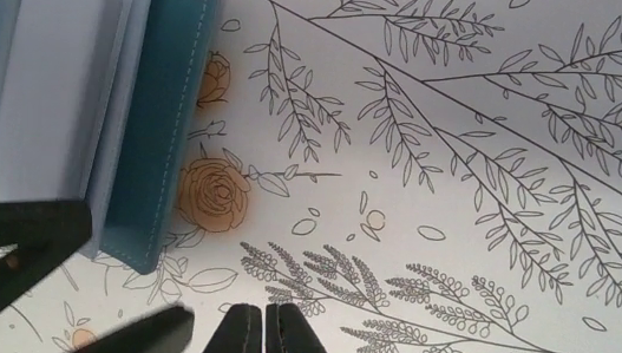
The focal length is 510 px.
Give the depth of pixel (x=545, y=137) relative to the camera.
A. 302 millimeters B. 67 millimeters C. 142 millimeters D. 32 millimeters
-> C.
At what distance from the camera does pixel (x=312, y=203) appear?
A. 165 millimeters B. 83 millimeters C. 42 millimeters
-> A.
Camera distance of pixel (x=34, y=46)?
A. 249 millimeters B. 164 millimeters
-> B.
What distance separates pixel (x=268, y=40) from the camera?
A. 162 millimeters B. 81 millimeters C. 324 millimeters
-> A.
